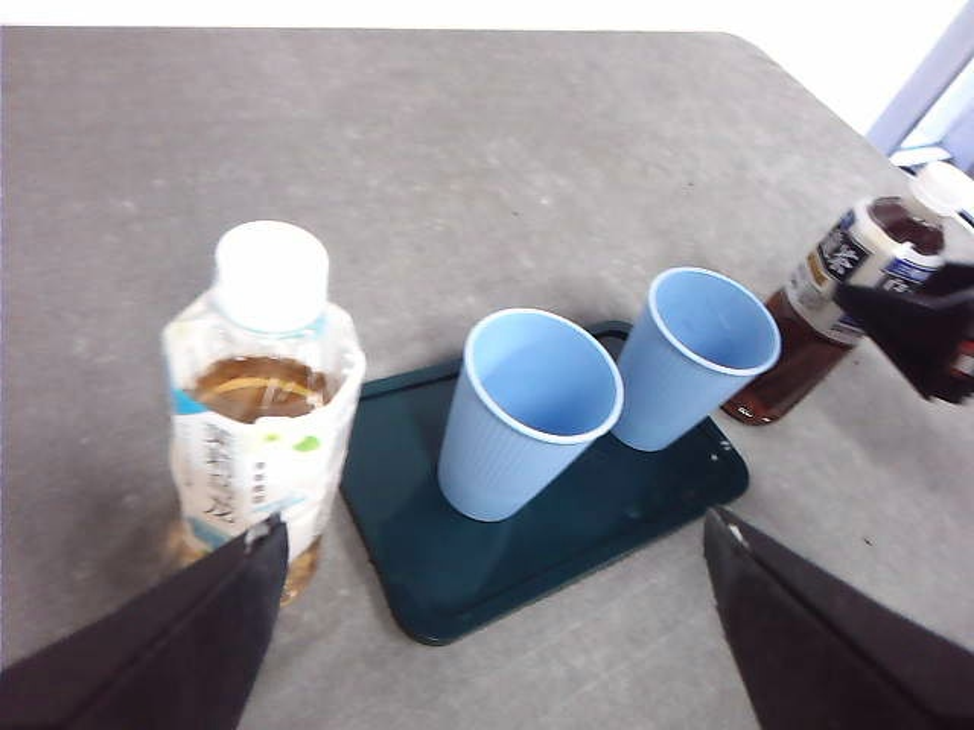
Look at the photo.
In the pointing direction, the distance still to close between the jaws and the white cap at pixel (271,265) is 9.9 cm.
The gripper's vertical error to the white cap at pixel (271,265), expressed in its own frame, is 2.7 cm up.
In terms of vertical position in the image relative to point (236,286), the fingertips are further down.
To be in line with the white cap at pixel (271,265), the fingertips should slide 6.9 cm left.
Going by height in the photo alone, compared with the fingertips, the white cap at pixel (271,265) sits higher.
